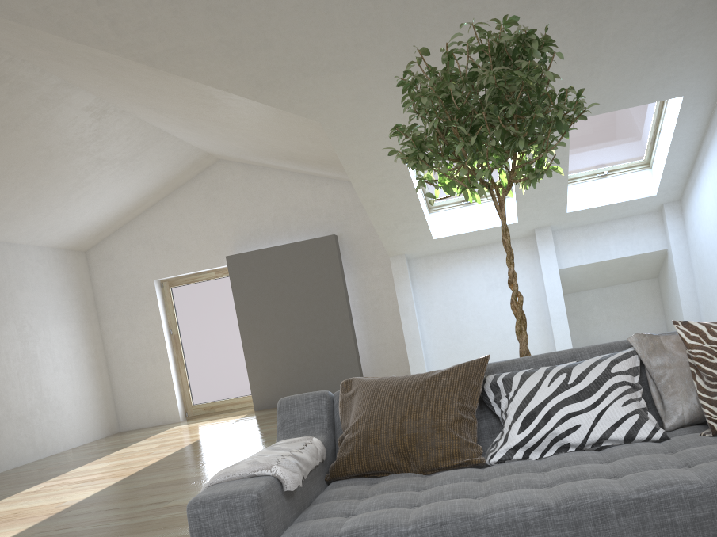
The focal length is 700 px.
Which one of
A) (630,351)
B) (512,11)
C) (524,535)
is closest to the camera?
(524,535)

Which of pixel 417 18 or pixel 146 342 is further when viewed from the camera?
pixel 146 342

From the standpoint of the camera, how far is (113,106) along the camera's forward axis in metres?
7.87

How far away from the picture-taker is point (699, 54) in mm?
6046

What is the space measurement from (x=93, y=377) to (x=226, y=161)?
368cm

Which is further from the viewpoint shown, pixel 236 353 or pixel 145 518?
pixel 236 353

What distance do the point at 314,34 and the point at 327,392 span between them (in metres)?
3.70

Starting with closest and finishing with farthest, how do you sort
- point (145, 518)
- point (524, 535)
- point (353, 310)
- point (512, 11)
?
point (524, 535)
point (145, 518)
point (512, 11)
point (353, 310)

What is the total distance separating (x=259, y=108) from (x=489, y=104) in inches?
160

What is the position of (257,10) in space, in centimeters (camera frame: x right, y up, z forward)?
(-72, 184, 530)

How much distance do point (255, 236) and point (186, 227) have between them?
1.06 meters

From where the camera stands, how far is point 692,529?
1.52m

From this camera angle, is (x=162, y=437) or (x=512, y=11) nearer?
(x=512, y=11)

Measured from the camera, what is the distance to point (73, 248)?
10.6 metres

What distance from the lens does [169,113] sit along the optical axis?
7.65 metres

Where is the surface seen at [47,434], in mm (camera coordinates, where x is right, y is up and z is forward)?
(-3977, -2139, 9193)

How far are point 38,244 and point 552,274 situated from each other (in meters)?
6.83

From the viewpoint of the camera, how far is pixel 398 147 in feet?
22.7

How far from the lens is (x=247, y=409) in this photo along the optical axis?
1046cm

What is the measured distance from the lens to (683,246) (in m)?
8.29

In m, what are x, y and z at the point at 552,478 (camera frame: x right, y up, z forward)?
(0.51, -0.56, 1.79)

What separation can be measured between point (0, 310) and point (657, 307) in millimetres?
8406

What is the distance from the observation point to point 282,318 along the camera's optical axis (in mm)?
9997
